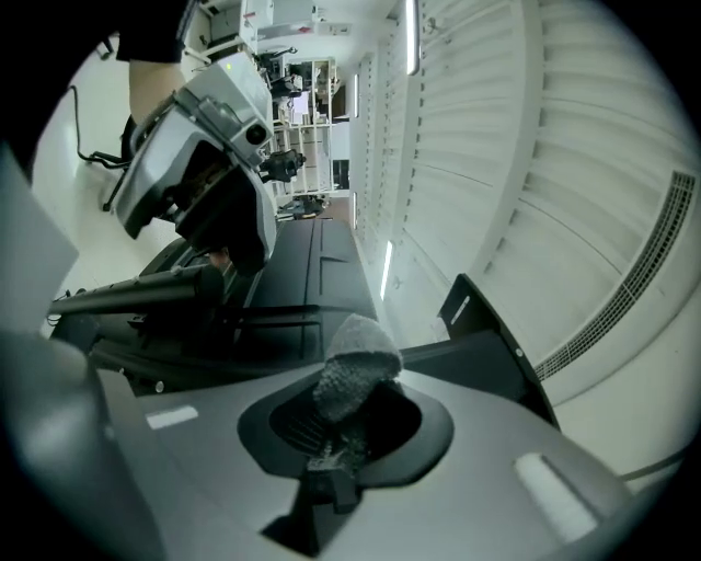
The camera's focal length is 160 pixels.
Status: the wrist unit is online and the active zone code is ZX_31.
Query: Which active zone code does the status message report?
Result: The status message reports the active zone code ZX_31.
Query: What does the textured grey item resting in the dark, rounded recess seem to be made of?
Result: It seems to be made of fabric.
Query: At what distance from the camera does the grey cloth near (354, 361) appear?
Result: 7.5 cm
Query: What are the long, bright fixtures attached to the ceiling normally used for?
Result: Lighting the room
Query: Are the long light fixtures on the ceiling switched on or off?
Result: The light fixtures are switched on.
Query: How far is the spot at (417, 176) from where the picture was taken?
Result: 207.0 cm
